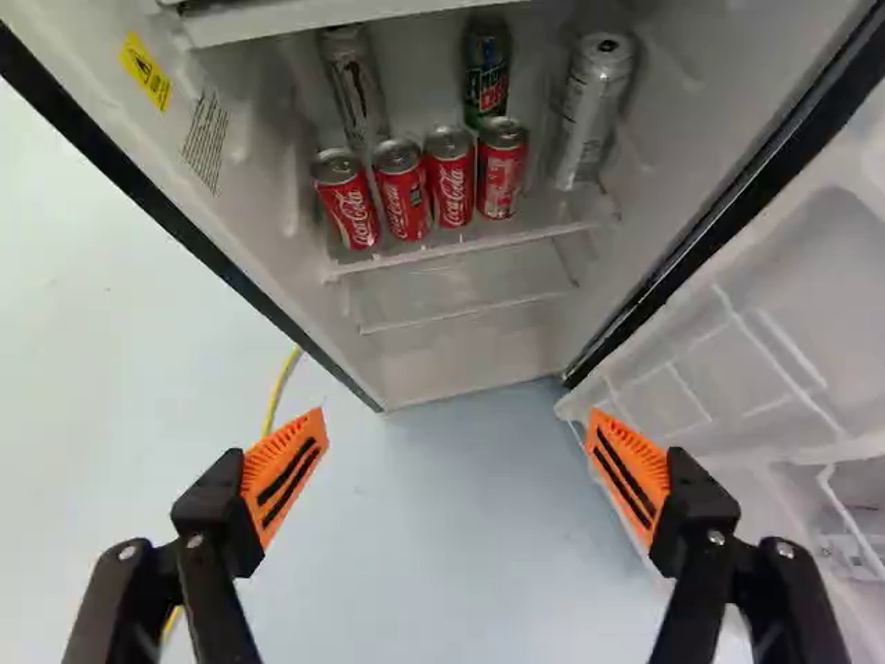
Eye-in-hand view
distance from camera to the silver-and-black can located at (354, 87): 40 centimeters
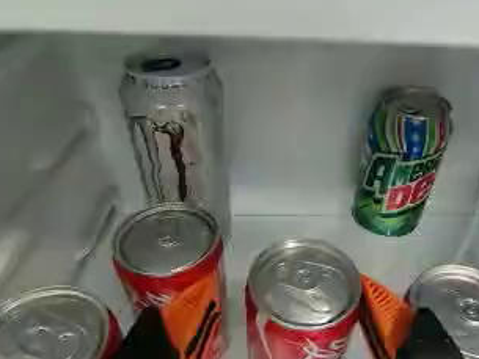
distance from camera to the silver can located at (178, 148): 25 centimeters
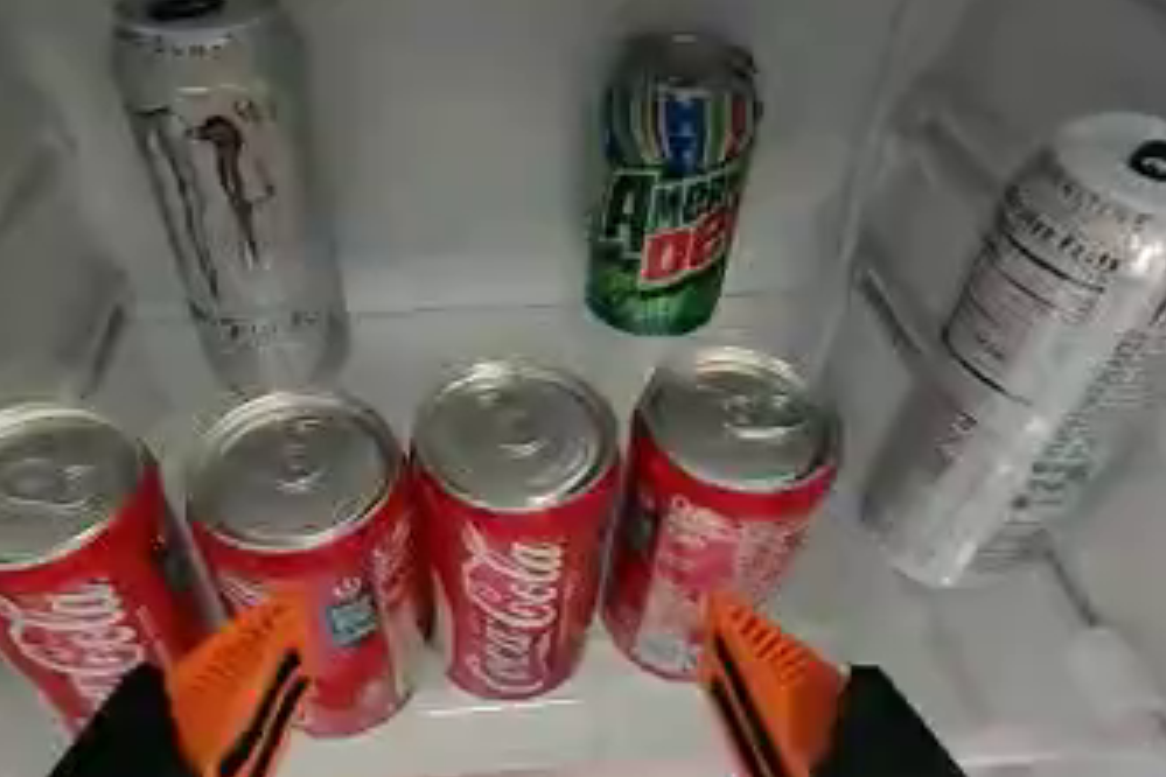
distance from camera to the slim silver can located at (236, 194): 30 centimeters
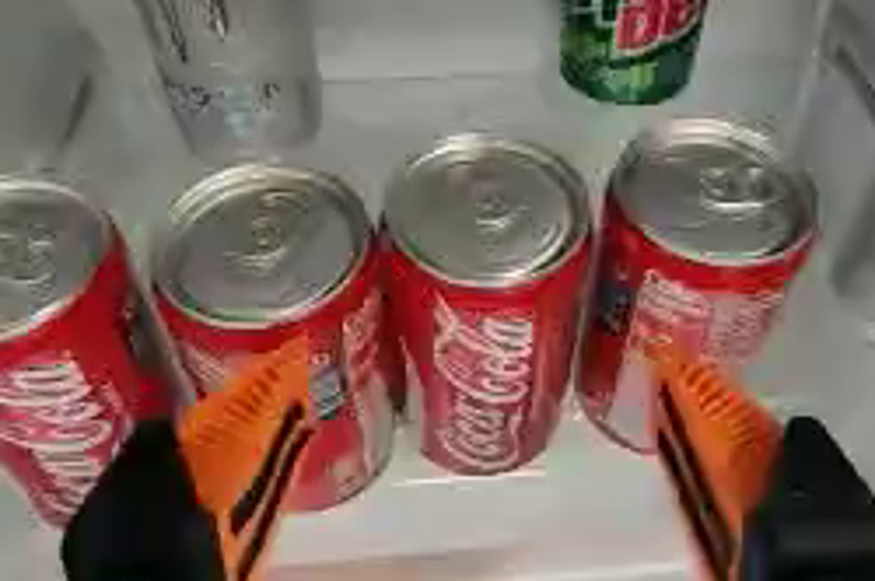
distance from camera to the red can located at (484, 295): 21 centimeters
